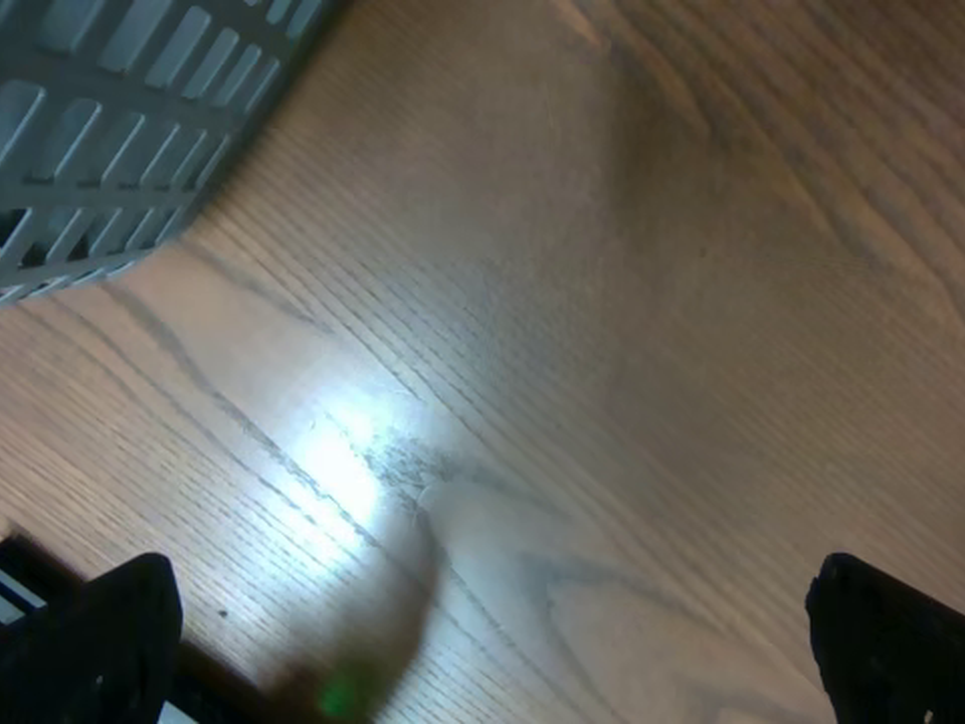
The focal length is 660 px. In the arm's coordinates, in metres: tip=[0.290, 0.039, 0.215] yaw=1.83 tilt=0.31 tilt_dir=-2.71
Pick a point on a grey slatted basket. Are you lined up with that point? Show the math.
Grey slatted basket: pixel (51, 119)
Where the gripper would land: (510, 363)
Offset right in the picture ≈ -0.116 m
Offset up in the picture ≈ 0.084 m
Picture right, in the arm's axes = (cos(yaw), sin(yaw)) = (cos(1.83), sin(1.83)) = (-0.256, 0.967)
Picture up, in the arm's axes = (-sin(yaw), cos(yaw)) = (-0.967, -0.256)
Move = offset right · picture right + offset up · picture up = -0.116 · (-0.256, 0.967) + 0.084 · (-0.967, -0.256) = (-0.052, -0.134) m
Target = tip + move = (0.290, 0.039) + (-0.052, -0.134) = (0.238, -0.095) m
Distance to move = √((-0.052)² + (-0.134)²) = 0.144 m
Lined up (within 0.02 m)? 0.144 ≥ 0.02, so no
